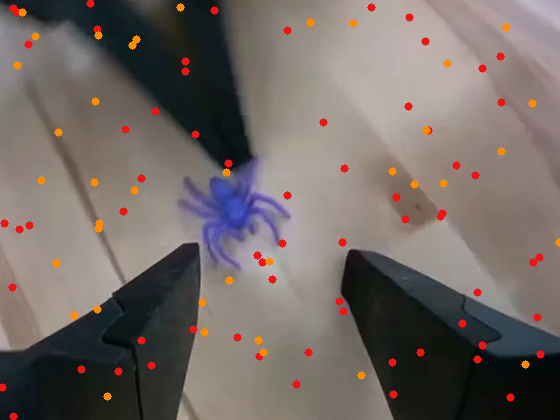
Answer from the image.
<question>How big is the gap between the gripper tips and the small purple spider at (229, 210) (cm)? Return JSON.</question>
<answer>{"result_cm": 2.3}</answer>
